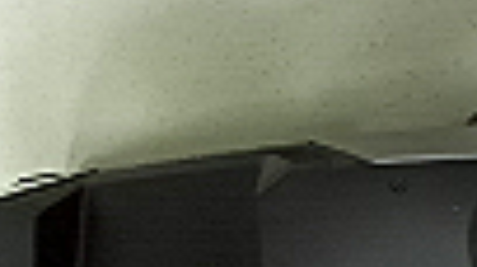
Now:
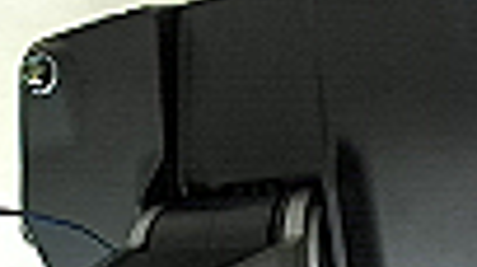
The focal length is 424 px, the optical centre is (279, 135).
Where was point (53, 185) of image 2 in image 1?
out of view
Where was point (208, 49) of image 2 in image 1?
[115, 257]
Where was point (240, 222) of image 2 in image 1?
out of view
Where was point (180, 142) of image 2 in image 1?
out of view
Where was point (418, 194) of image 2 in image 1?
out of view
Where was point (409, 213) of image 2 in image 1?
out of view
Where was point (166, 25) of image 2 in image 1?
[53, 224]
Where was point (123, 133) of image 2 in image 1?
out of view
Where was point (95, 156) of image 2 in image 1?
out of view
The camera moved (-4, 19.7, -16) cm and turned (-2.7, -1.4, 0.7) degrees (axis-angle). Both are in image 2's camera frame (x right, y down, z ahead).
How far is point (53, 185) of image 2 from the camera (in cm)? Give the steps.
Same point in image 1: out of view, so can't triangulate
Estimated depth ≈ 54.7 cm
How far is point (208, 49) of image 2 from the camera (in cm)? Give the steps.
Same point in image 1: (115, 257)
Lens distortion: small
Corrected for the turn = (115, 257) rotated by (2.7, 1.4, -0.7) degrees = (130, 237)
Parallax in y = 237 - 49 = 188 px
Pixels from centre = 237 - 135 = 102 px
Depth = (focal length * move down - pixels from centre * move ahead) / parallax = (424 * 19.7 - 102 * (-16)) / 188 = (8352.8 - (-1632)) / 188 = 9984.8 / 188 = 53.1 cm
